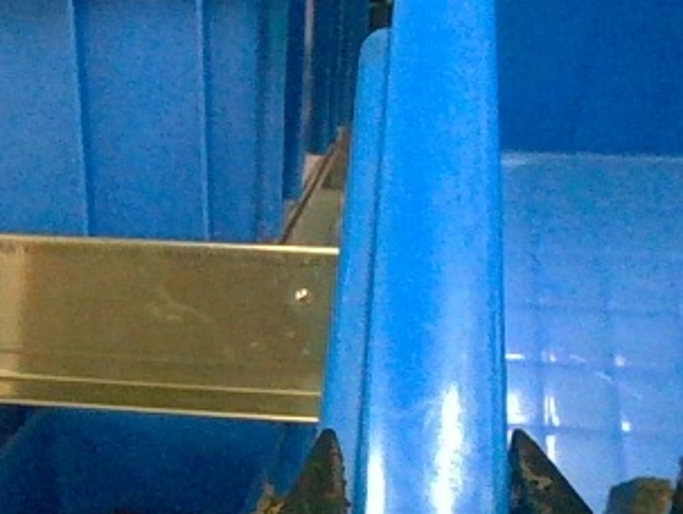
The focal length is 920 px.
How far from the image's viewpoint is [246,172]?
0.50m

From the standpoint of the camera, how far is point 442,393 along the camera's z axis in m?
0.10

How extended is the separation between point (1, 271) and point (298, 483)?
1.507 feet

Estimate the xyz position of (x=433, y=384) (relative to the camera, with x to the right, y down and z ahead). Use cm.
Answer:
(1.0, 1.4, 9.9)

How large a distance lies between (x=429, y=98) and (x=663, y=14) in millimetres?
176

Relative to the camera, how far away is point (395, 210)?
0.12 metres

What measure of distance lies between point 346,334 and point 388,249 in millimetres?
12

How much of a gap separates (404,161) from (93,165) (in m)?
0.40

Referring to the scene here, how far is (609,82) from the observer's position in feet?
0.97

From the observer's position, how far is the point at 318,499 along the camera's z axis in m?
0.08

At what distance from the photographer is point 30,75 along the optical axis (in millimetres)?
484

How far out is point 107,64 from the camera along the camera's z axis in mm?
477

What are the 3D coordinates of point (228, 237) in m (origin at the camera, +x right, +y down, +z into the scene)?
(-0.062, -0.011, 0.507)

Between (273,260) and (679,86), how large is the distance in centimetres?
24.1

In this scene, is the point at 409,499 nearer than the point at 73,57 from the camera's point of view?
Yes

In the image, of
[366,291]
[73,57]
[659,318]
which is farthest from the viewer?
[73,57]

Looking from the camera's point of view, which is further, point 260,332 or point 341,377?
point 260,332

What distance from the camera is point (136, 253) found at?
491 mm

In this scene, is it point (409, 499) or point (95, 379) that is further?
point (95, 379)

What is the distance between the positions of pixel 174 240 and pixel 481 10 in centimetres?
38.0

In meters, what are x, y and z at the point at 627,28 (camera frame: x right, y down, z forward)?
(0.087, -0.070, 0.278)

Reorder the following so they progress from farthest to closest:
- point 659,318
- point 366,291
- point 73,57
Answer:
point 73,57, point 659,318, point 366,291

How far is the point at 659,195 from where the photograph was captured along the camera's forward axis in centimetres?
30.4
